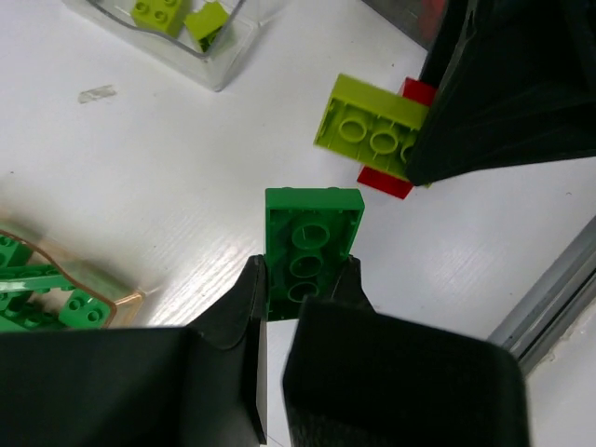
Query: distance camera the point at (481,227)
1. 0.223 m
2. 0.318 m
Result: 2
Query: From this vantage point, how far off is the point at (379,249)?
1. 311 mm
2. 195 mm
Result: 1
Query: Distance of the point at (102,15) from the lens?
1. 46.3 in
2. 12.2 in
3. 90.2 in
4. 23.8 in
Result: 2
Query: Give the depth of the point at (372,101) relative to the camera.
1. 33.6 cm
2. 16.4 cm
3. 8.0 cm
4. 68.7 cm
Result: 2
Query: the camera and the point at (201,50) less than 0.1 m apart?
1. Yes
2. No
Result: 2
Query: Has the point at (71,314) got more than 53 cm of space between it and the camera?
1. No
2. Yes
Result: 1
